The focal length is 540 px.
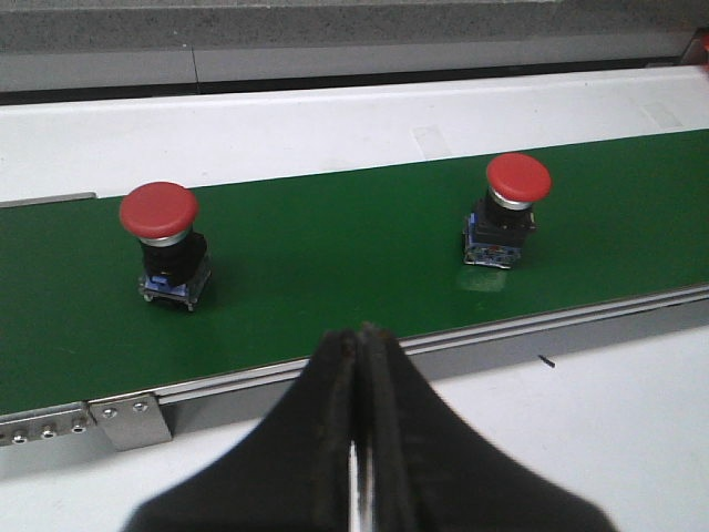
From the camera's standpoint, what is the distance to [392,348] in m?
0.105

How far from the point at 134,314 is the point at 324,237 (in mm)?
128

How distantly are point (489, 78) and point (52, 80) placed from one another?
461 millimetres

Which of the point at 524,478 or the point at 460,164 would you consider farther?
the point at 460,164

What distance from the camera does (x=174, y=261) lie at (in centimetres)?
30.0

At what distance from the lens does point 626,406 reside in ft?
1.277

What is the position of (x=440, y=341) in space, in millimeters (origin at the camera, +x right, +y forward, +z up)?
(53, 339, -63)

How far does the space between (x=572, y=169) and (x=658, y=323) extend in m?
0.141

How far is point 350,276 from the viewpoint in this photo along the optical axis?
354mm

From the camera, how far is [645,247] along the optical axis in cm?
39.1

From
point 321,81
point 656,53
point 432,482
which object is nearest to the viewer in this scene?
point 432,482

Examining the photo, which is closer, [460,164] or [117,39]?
[460,164]

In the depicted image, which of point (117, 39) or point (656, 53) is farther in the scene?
point (656, 53)

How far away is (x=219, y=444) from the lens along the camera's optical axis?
1.145ft

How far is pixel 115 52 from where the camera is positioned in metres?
0.511

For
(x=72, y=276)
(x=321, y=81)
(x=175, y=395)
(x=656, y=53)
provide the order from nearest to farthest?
(x=175, y=395), (x=72, y=276), (x=321, y=81), (x=656, y=53)

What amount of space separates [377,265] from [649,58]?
20.57 inches

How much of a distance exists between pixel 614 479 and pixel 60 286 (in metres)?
0.370

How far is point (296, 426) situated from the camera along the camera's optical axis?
7.8 centimetres

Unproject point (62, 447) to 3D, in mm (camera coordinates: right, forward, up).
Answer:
(-181, 338, -127)

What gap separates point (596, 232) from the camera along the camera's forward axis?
39.7cm

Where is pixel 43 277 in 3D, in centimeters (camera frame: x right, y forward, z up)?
(-19.0, 33.4, -2.2)

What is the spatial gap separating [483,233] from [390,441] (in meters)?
0.278
